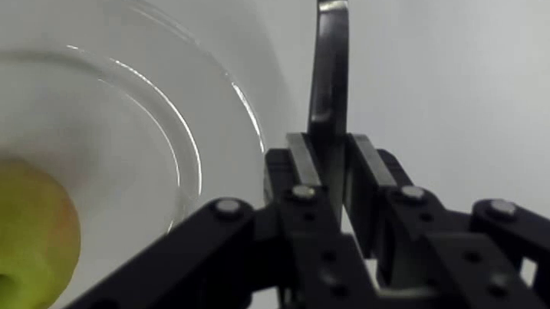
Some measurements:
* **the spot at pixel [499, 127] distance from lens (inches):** 15
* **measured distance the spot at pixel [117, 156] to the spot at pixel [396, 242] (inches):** 7
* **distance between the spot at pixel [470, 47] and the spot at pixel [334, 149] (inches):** 8
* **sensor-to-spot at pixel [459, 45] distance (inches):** 13
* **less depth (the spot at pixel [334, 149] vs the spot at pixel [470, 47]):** spot at pixel [334, 149]
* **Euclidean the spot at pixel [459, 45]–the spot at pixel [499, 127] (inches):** 3
